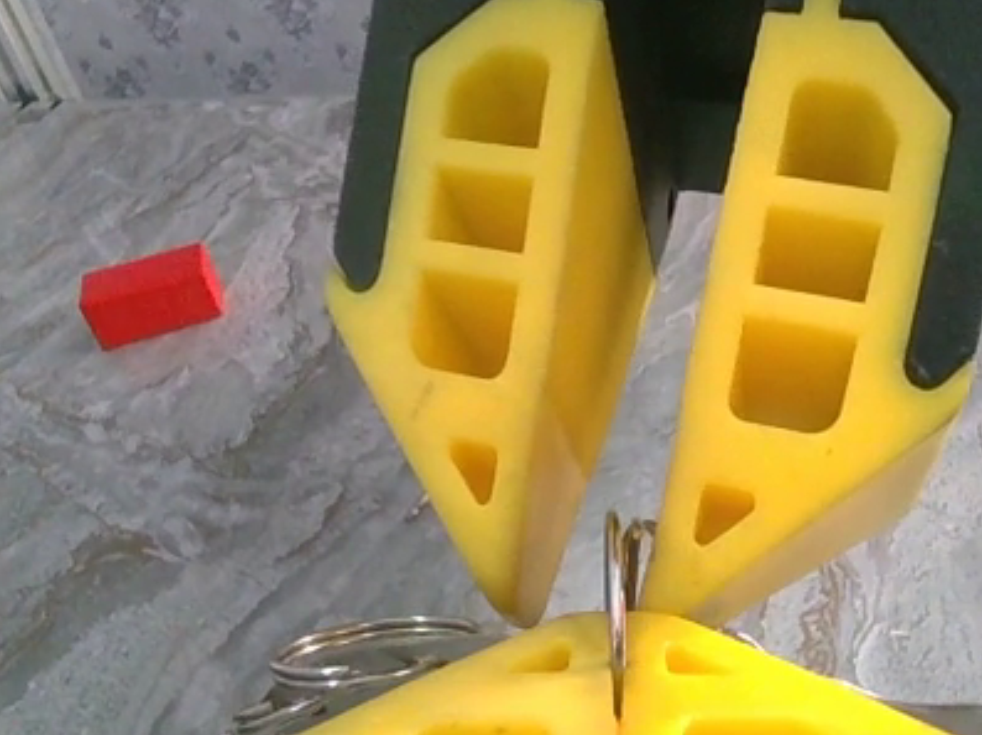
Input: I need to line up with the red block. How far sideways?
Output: The off-center distance of the red block from the gripper centerline is 221 millimetres to the left.
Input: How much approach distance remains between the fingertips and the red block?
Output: The along-axis distance from the fingertips to the red block works out to 359 millimetres.
